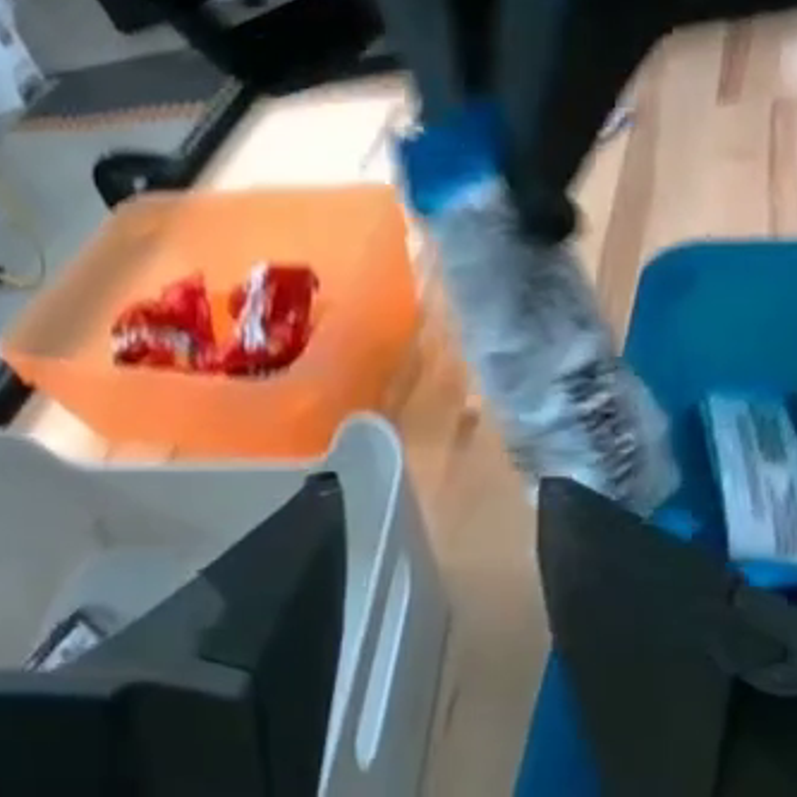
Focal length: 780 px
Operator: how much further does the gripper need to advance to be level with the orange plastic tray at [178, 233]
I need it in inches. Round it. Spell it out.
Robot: fourteen inches
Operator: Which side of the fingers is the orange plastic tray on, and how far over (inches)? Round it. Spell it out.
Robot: five inches to the left
